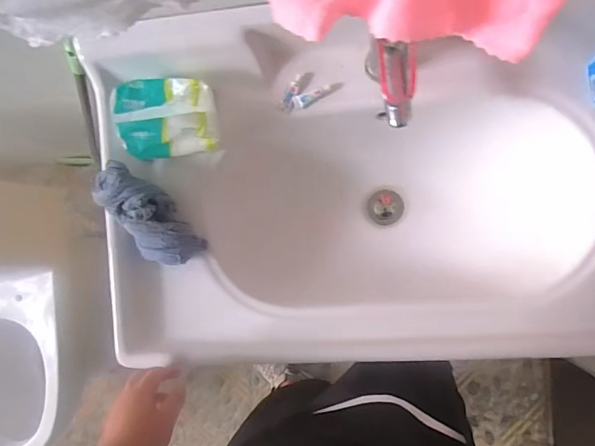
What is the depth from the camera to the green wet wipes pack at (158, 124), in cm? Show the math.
Edge pixels: (112, 117), (217, 118)
Physical size parallel to the image plane ≈ 14.1 cm
Size in pixels = √((217 - 112)² + (118 - 117)²) = 105 px
Focal length ≈ 440 px
Distance = focal length × physical size / size in pixels = 440 × 14.1 / 105 = 59.1 cm
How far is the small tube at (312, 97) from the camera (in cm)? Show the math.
Edge pixels: (293, 104), (330, 92)
Physical size parallel to the image plane ≈ 5.5 cm
Size in pixels = √((330 - 293)² + (104 - 92)²) = 39 px
Distance = focal length × physical size / size in pixels = 440 × 5.5 / 39 = 62.1 cm
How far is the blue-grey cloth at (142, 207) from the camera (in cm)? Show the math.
Edge pixels: (106, 165), (187, 261)
Physical size parallel to the image plane ≈ 17.4 cm
Size in pixels = √((187 - 106)² + (261 - 165)²) = 126 px
Distance = focal length × physical size / size in pixels = 440 × 17.4 / 126 = 60.8 cm
